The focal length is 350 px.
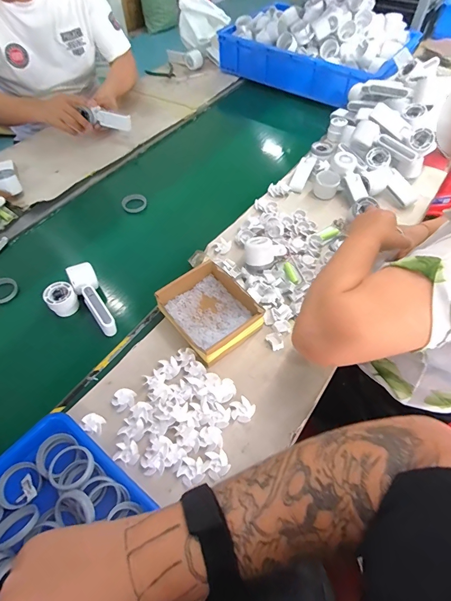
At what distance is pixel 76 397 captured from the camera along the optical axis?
0.597 m

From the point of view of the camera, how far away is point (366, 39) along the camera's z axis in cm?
121.1

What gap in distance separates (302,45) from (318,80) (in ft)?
0.562

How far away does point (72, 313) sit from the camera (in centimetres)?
71.0

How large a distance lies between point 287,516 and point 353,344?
0.245 metres

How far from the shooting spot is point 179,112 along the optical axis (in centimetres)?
117.5

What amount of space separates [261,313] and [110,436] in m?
0.321

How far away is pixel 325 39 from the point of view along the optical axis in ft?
4.028

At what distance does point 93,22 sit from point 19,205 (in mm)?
758

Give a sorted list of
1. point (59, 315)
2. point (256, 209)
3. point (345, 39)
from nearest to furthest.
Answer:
point (59, 315) → point (256, 209) → point (345, 39)

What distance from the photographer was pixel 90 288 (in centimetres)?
68.7

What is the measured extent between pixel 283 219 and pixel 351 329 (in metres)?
0.453

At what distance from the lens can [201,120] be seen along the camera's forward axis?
1190 mm

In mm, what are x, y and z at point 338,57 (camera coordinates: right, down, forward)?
(391, -841, 1203)

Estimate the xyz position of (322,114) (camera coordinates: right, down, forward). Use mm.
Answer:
(369, -707, 1322)

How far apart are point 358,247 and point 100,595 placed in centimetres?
48.2

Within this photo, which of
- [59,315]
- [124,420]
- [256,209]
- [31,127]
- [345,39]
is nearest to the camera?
[124,420]

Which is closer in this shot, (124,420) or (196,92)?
(124,420)

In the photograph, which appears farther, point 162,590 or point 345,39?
point 345,39

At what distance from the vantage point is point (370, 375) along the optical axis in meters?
0.677

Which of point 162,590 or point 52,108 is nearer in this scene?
point 162,590

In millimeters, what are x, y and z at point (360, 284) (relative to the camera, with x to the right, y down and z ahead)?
(169, -20, 433)

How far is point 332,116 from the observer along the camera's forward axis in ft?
3.539
